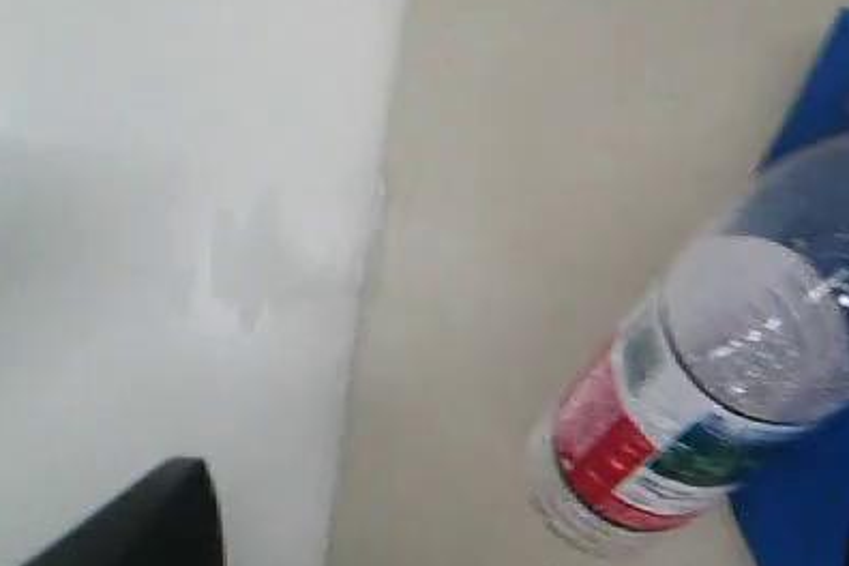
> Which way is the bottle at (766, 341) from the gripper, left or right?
From what I can see, right.
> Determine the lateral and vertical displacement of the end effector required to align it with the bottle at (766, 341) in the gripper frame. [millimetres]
Shift 62 mm right and 46 mm down.
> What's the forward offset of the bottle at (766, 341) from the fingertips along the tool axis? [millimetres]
Roughly 150 mm ahead of the tips.
